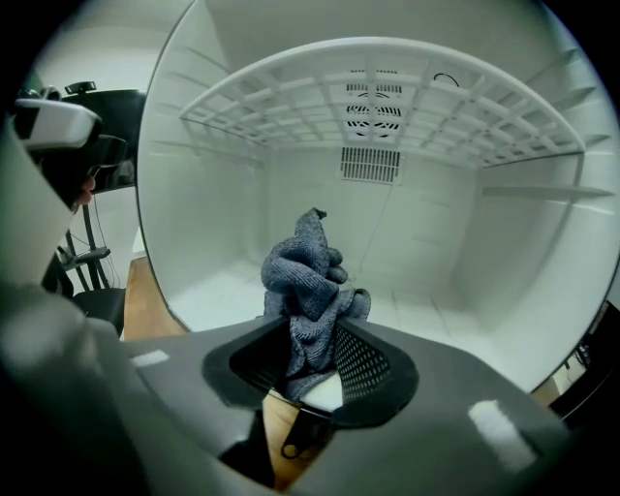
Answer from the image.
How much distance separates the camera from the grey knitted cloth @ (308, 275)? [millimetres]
Depth: 92 mm.
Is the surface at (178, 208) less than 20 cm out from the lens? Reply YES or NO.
YES.
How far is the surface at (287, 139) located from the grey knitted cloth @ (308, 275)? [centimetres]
They're about 21 cm apart.
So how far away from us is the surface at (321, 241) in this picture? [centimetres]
10 cm from the camera.
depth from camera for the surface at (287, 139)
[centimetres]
Around 20 cm.
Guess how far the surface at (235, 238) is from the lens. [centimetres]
The surface at (235, 238) sits about 21 cm away.
